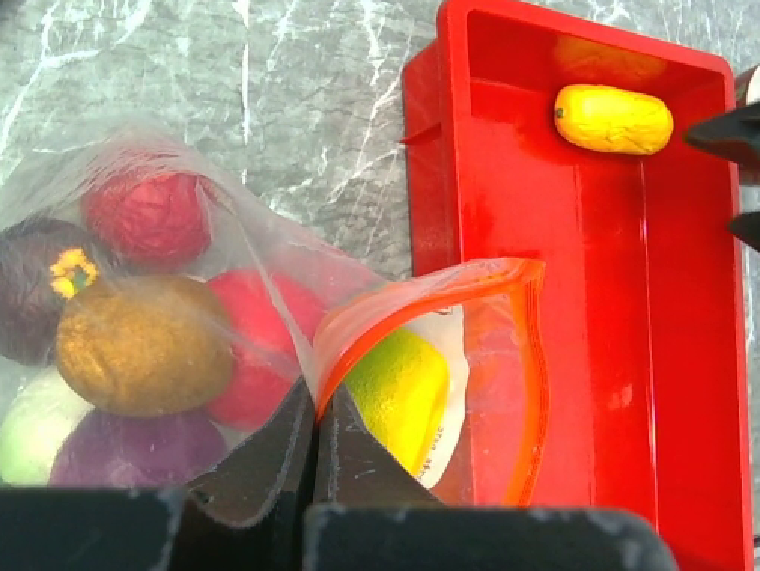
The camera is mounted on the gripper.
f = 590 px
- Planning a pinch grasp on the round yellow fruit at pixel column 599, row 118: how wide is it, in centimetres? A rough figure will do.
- About 5 centimetres.
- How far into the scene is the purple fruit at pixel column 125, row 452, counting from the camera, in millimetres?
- About 223 millimetres.
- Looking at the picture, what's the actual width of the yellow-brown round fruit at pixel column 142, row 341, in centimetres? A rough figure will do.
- About 7 centimetres.
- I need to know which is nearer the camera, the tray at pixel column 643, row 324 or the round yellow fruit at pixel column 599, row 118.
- The round yellow fruit.
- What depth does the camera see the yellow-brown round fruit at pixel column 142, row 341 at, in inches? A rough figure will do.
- About 9 inches.
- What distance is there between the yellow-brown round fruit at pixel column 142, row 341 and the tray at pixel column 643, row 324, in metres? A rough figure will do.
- About 0.46 metres.
